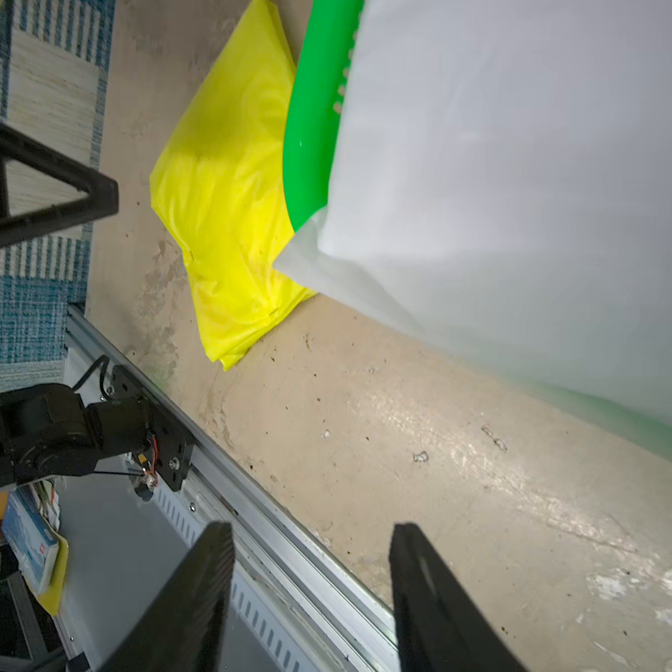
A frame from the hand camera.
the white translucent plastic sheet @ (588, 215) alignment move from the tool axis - Right by 3 in, then up by 3 in.
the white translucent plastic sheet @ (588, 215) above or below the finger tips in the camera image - Above.
